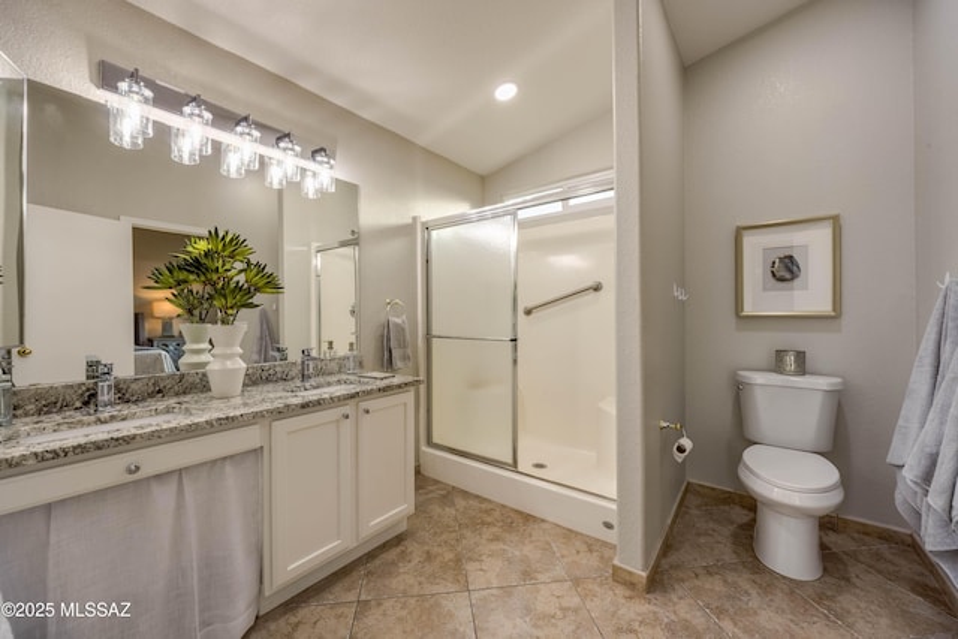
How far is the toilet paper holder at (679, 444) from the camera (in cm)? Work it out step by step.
Opposite edges: (663, 420), (682, 462)
True span ~ 22.2 cm
Apparent span = sqrt((682 - 663)**2 + (462 - 420)**2) = 46 px
Focal length ~ 370 px
Depth = focal length * true span / apparent span = 370 * 22.2 / 46 = 178.6 cm
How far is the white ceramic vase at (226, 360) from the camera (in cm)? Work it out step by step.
Opposite edges: (226, 324), (227, 397)
True span ~ 30.5 cm
Apparent span = sqrt((227 - 226)**2 + (397 - 324)**2) = 73 px
Depth = focal length * true span / apparent span = 370 * 30.5 / 73 = 154.6 cm
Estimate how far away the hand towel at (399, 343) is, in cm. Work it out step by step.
Opposite edges: (396, 317), (397, 371)
True span ~ 35.7 cm
Apparent span = sqrt((397 - 396)**2 + (371 - 317)**2) = 54 px
Depth = focal length * true span / apparent span = 370 * 35.7 / 54 = 244.6 cm
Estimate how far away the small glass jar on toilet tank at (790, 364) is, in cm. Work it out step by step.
Opposite edges: (774, 362), (806, 362)
True span ~ 16.9 cm
Apparent span = 806 - 774 = 32 px
Depth = focal length * true span / apparent span = 370 * 16.9 / 32 = 195.4 cm
